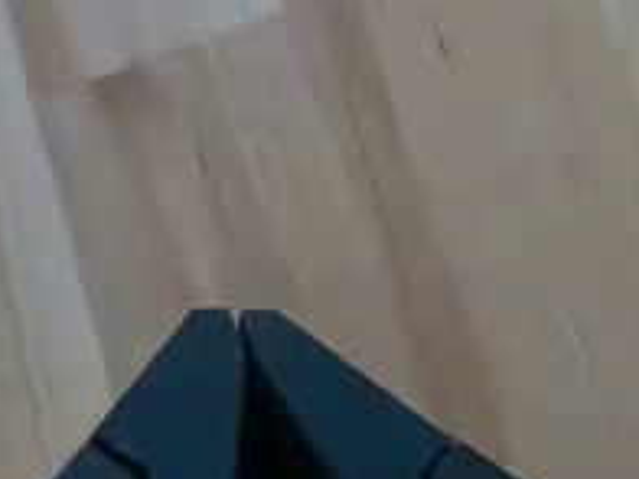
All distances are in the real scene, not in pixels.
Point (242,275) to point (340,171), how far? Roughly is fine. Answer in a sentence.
The vector from point (242,275) to point (340,171) has a length of 22 millimetres.
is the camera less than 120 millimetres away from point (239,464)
yes
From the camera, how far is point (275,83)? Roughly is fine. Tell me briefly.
Point (275,83) has a depth from the camera of 166 millimetres.
